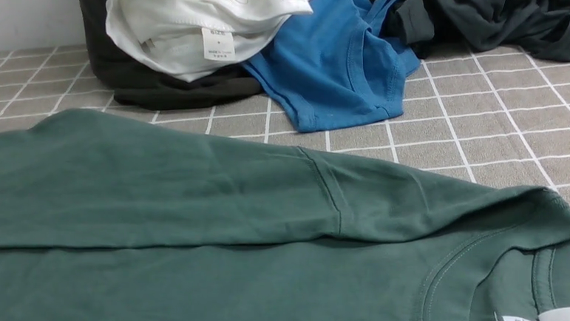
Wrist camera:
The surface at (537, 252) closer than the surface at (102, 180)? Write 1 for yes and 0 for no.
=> 1
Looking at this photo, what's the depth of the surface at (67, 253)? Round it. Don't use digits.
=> forty-two centimetres
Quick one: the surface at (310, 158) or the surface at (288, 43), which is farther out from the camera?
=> the surface at (288, 43)
